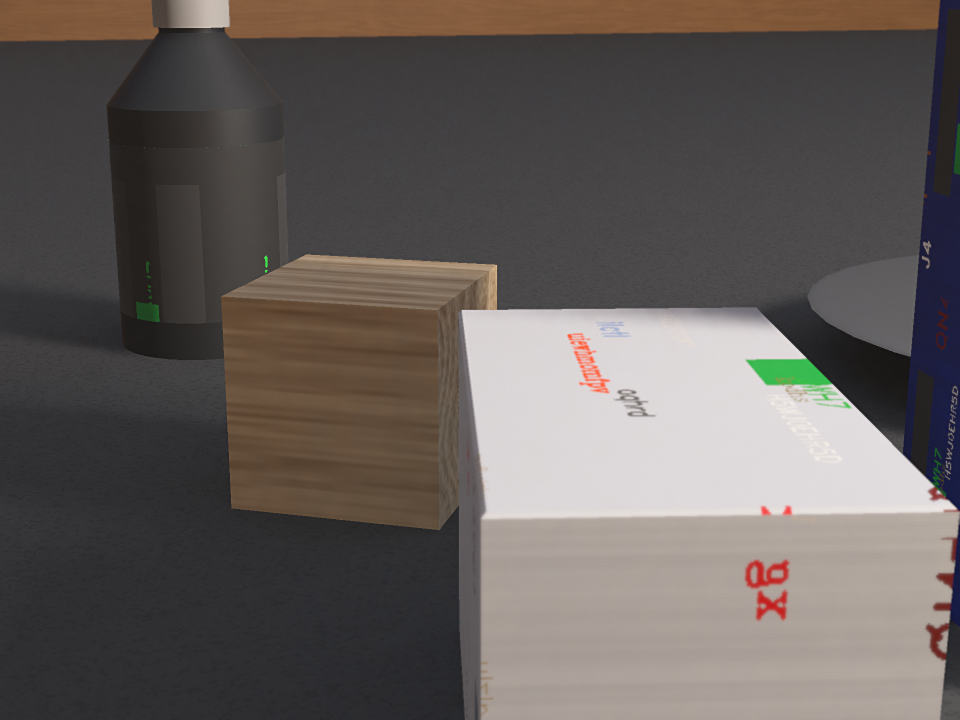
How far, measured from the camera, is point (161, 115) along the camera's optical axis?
54.4cm

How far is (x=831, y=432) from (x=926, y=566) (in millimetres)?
35

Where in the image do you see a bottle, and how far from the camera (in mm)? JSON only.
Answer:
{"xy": [193, 182], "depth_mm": 550}

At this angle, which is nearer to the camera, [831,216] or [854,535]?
[854,535]

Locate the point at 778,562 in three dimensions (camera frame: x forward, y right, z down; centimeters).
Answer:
(20.1, 4.2, 2.9)

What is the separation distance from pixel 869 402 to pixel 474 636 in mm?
317

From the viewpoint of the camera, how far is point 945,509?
0.657ft

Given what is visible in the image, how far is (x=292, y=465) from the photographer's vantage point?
403 mm

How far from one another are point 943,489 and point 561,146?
0.943 m

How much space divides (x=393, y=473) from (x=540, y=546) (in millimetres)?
199

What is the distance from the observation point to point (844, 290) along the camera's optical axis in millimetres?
600

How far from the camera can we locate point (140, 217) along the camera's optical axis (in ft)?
1.831

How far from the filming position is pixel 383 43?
3.024m

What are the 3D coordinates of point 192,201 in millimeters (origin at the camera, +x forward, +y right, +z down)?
(552, -111, -61)

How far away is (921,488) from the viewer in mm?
207

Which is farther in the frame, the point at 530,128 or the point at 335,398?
the point at 530,128

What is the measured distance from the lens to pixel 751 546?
0.200m

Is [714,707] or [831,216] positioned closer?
[714,707]

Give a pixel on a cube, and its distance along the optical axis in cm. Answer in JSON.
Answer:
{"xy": [349, 387], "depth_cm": 39.2}
